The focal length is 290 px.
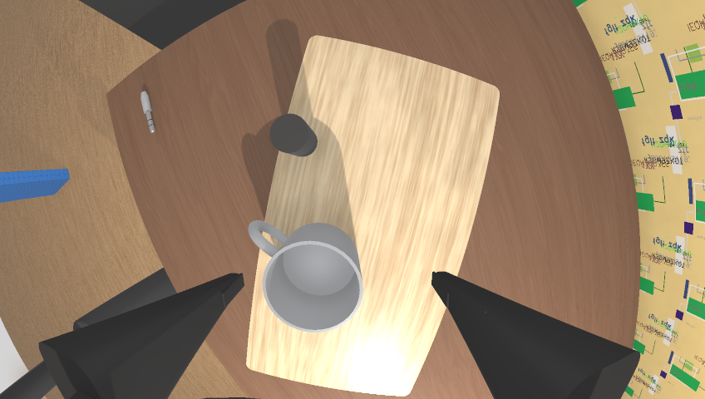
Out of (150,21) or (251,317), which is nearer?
(251,317)

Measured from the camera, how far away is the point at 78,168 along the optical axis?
116.1cm

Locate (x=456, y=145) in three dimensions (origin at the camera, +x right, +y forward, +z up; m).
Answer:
(0.118, 0.304, 0.062)

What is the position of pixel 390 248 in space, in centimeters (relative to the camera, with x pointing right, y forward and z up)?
(4.2, 31.4, -5.4)

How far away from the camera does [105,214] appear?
119.9cm

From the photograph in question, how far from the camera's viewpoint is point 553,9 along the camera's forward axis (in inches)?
11.23

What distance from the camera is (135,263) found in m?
1.234

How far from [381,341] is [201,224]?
0.861 ft

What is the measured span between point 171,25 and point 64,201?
170.4 cm

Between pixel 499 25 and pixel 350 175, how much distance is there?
27.9 cm

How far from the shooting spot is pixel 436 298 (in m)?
0.323

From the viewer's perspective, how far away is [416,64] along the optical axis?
0.293 metres

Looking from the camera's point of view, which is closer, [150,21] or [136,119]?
[136,119]

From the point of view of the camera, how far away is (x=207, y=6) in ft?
1.478

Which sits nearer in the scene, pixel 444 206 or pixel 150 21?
pixel 444 206

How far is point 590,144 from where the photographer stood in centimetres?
30.9

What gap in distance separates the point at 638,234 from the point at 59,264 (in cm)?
278.7
